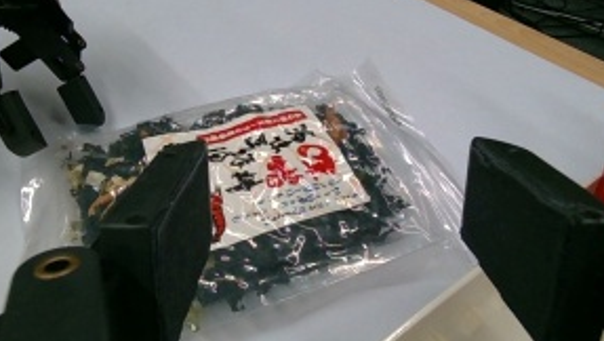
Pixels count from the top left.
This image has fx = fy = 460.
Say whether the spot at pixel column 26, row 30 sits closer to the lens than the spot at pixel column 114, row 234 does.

No

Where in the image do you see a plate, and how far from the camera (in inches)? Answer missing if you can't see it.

missing

